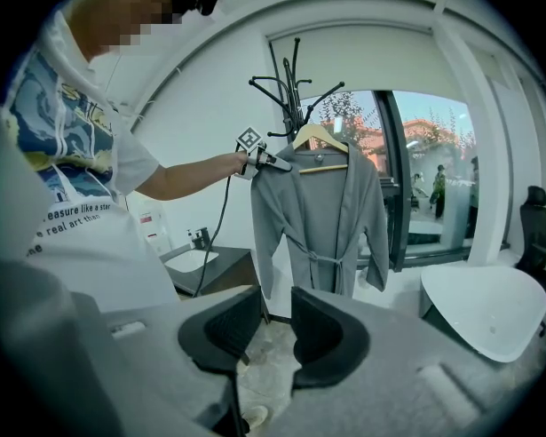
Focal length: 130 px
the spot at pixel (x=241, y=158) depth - 38.9 centimetres
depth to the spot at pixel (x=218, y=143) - 84.4 centimetres
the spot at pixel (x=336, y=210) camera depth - 44.3 centimetres
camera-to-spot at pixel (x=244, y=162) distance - 39.4 centimetres
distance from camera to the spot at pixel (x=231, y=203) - 91.1 centimetres
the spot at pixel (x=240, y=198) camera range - 87.4 centimetres
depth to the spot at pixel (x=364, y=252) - 103.9 centimetres
